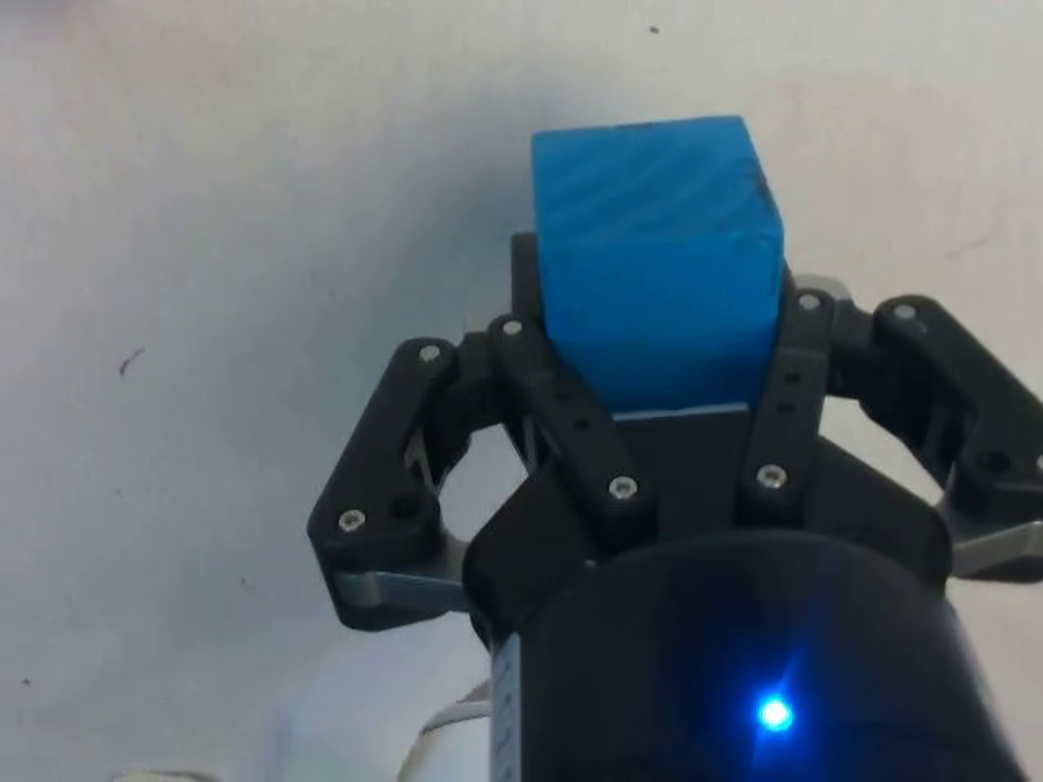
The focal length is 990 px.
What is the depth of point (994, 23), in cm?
29.6
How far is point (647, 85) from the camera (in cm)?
30.2
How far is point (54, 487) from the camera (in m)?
0.396
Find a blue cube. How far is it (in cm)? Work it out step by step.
Position in the image: (639, 297)
Edges: (542, 276), (782, 255)
Apparent span = √((782 - 542)² + (276 - 255)²) = 241 px
Physical span ≈ 4.0 cm
Distance = focal length × physical span / apparent span = 990 × 4.0 / 241 = 16.4 cm
